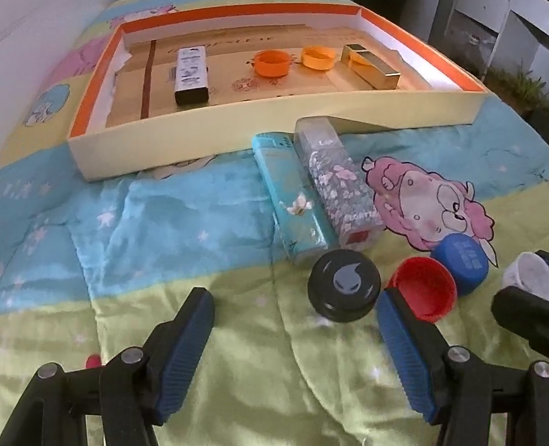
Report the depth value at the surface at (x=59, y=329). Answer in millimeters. 109 mm.
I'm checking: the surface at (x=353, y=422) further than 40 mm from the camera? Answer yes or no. Yes.
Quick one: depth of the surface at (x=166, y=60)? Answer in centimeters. 25.8 cm.
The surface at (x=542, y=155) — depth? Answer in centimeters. 20.5 cm.
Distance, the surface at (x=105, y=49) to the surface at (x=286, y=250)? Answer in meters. 0.239 m.
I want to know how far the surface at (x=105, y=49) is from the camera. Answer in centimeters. 21.5 cm.
